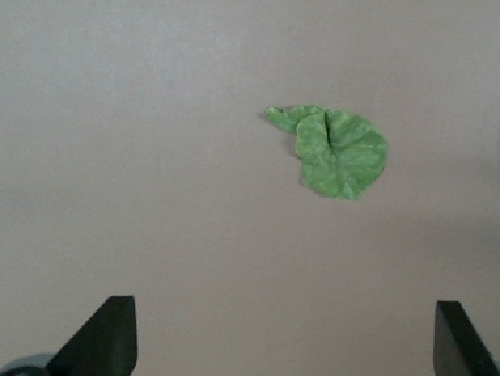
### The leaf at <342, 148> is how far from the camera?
583 mm from the camera.

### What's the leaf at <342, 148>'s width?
Best guess: 105 mm.

